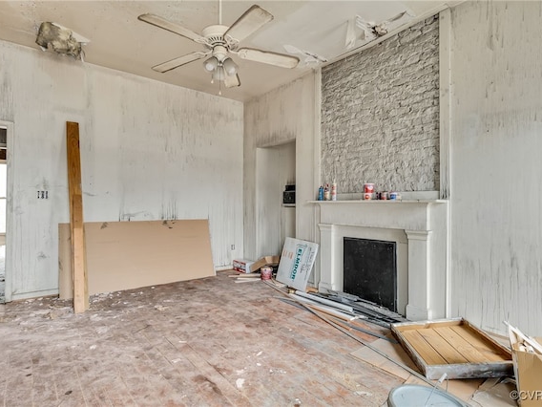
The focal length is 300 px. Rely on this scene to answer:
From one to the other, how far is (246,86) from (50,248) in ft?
12.6

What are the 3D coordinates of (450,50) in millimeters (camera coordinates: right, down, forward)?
(1778, -1516, 2985)

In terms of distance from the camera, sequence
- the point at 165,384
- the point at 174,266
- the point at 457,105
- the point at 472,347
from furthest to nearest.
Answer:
the point at 174,266, the point at 457,105, the point at 472,347, the point at 165,384

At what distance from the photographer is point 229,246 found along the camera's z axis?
5.72 meters

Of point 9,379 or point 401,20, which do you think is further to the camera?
point 401,20

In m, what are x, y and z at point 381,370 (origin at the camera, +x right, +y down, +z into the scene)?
(0.83, 1.25, 2.26)

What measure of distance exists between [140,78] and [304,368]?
15.4 ft

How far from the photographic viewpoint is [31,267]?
3.86 metres

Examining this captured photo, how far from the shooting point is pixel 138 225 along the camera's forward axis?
465cm

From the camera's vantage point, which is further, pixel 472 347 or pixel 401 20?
pixel 401 20

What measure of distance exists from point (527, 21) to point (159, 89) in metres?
4.64

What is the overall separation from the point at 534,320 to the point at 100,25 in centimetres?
514

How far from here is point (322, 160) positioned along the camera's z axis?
4.38 m

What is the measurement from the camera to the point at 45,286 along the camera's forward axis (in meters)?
3.95

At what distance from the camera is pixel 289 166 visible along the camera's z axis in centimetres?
560

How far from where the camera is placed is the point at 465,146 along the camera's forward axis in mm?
2887

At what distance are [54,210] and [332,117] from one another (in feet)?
13.4

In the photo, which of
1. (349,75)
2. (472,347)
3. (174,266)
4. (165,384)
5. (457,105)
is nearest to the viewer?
(165,384)

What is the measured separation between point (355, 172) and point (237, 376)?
2785 mm

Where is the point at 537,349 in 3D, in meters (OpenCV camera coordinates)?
(1.65, 0.90, 1.88)

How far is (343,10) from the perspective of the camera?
3026mm

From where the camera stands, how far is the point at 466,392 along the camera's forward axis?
2.01 m
